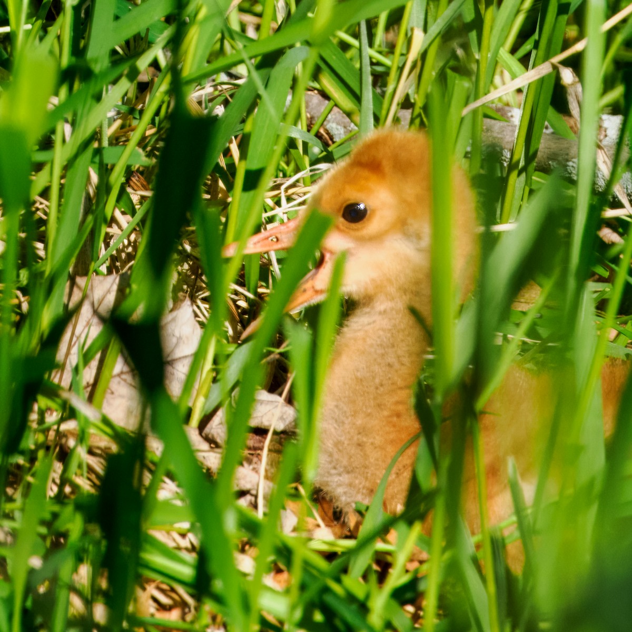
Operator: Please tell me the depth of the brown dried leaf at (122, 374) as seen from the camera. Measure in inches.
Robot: About 10.4 in from the camera.
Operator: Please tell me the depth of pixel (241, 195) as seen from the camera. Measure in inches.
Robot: About 10.5 in from the camera.
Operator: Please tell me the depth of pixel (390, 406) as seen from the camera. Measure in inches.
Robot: About 9.9 in from the camera.
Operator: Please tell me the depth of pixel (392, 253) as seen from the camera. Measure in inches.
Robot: About 10.7 in from the camera.
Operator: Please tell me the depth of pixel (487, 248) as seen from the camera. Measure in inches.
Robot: About 7.0 in from the camera.
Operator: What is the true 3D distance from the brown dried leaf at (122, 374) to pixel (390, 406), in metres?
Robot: ~0.062 m
